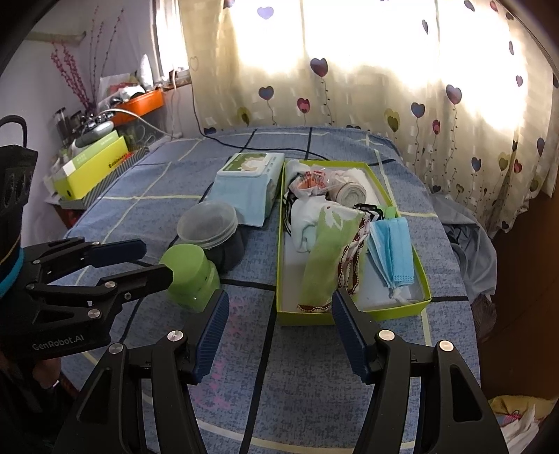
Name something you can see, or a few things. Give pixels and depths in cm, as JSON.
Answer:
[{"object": "green box", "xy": [382, 315], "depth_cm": 17.5}]

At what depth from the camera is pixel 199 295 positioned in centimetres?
18.6

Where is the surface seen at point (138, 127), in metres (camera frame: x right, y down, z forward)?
(-0.545, -0.429, 0.625)

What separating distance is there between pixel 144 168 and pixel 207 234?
45.3 centimetres

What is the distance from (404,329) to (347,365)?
72mm

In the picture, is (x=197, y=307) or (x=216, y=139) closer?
(x=197, y=307)

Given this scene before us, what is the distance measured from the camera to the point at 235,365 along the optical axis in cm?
16.9

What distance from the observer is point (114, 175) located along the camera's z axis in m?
0.487

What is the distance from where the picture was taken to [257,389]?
15.2cm

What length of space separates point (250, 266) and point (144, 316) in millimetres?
146

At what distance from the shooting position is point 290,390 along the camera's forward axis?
150mm

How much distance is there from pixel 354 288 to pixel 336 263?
2.7 centimetres

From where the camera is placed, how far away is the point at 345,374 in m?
0.156

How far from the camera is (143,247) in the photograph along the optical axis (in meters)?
0.167

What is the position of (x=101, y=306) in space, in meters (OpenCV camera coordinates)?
(-0.096, 0.037, 0.082)

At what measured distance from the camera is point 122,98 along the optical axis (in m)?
0.500

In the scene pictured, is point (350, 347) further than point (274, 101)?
No

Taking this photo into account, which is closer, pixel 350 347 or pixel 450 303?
pixel 350 347
